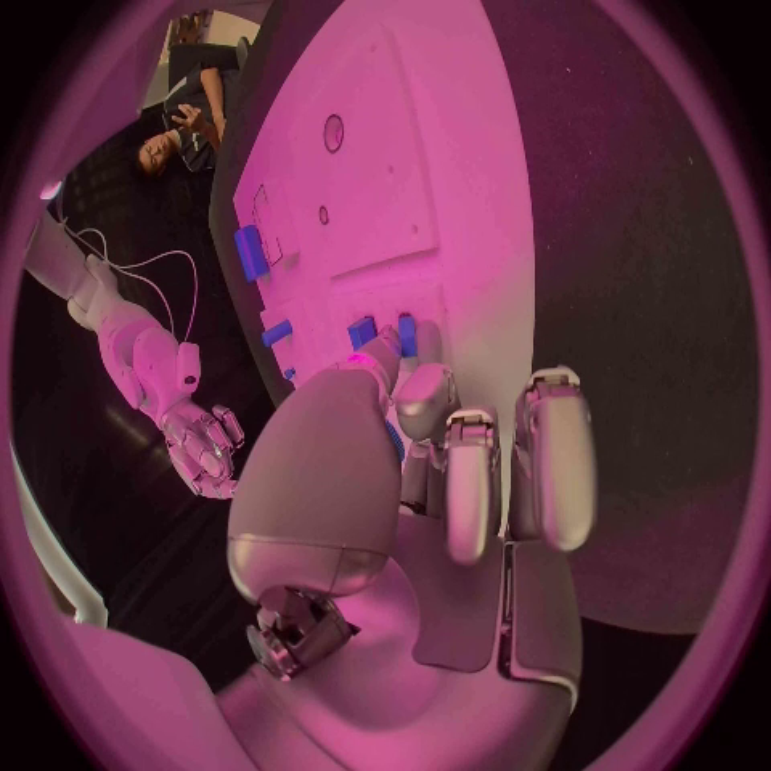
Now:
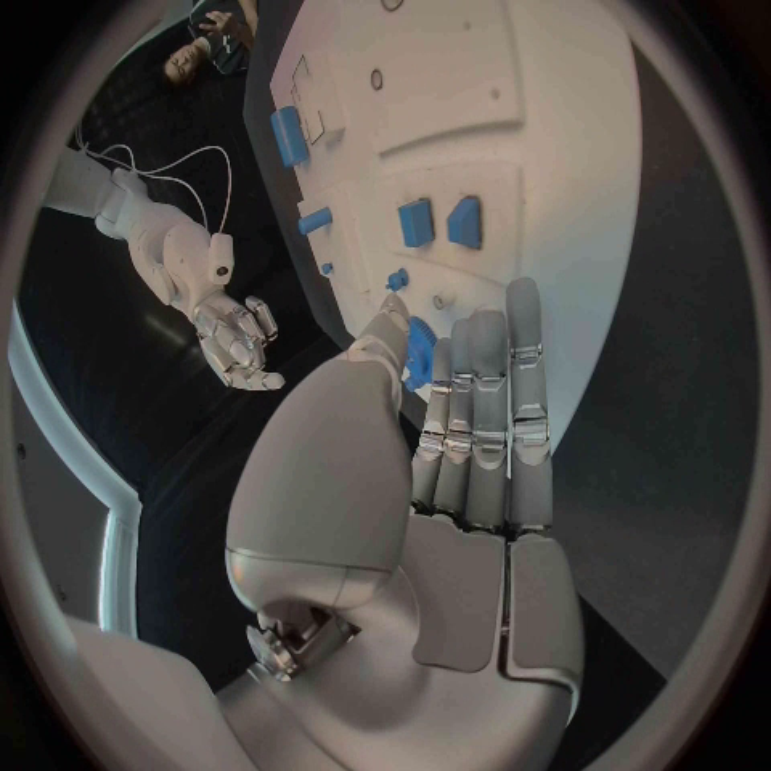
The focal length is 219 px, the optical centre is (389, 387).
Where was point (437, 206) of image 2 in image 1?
[379, 322]
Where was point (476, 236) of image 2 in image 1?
[412, 348]
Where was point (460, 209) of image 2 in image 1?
[397, 325]
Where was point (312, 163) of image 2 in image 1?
[273, 280]
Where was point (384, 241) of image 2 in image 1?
[338, 353]
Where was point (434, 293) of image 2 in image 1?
hidden
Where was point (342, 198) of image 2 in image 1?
[300, 314]
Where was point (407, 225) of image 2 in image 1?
[355, 340]
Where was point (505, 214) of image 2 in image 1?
[432, 324]
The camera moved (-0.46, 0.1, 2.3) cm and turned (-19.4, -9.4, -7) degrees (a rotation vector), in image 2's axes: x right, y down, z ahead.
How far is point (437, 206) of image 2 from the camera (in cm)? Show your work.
Same point in image 1: (379, 322)
Lens distortion: too large to triangulate
Depth by eye ≈ 11.8 cm
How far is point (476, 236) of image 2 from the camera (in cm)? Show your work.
Same point in image 1: (412, 348)
Lens distortion: too large to triangulate
Depth by eye ≈ 10.7 cm
